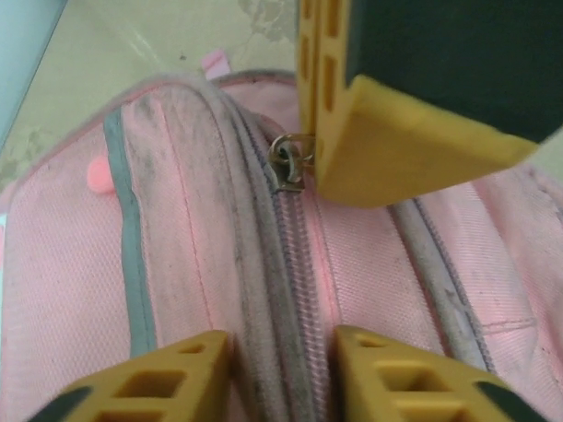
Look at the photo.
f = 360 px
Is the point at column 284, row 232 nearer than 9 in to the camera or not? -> yes
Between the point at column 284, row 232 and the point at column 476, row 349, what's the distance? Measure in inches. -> Roughly 2.5 in in a straight line.
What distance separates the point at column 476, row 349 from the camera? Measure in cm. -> Looks like 9.9 cm.
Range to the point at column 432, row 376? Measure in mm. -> The point at column 432, row 376 sits about 67 mm away.
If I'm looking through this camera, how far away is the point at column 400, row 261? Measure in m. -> 0.107 m, roughly.
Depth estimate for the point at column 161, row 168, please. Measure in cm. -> I'd estimate 12.1 cm.
